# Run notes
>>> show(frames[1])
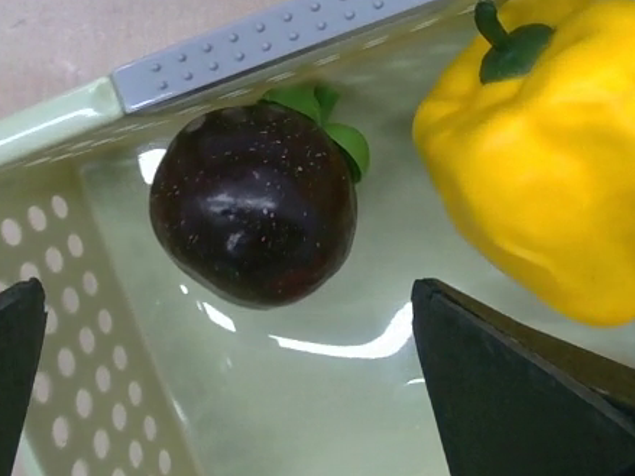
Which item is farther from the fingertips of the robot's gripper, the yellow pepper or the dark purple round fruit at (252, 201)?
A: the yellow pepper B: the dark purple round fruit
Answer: A
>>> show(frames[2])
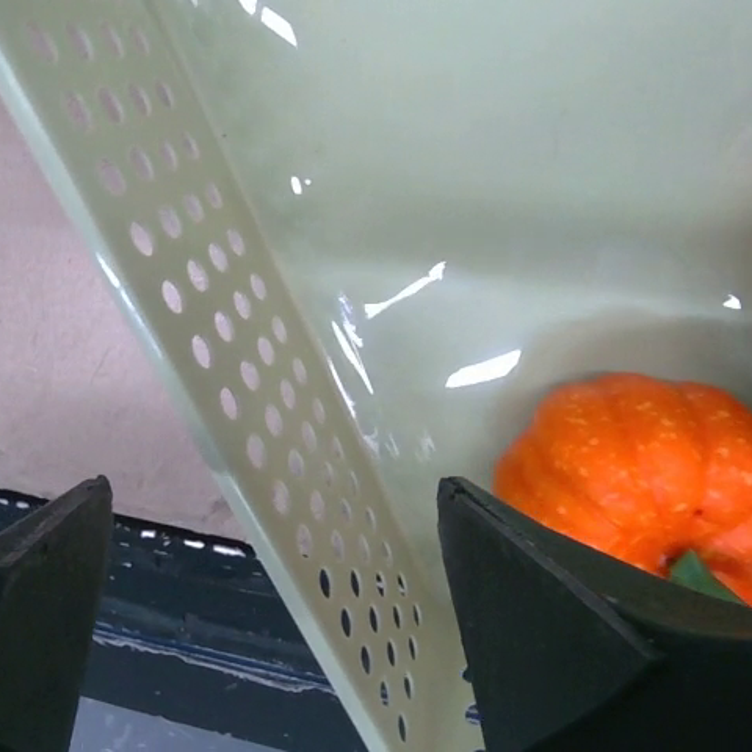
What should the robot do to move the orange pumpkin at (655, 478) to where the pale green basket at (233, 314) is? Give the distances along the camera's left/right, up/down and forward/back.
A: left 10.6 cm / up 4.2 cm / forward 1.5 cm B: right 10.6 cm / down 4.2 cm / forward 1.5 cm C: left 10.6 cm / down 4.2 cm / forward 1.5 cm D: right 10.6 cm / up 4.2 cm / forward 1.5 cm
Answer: A
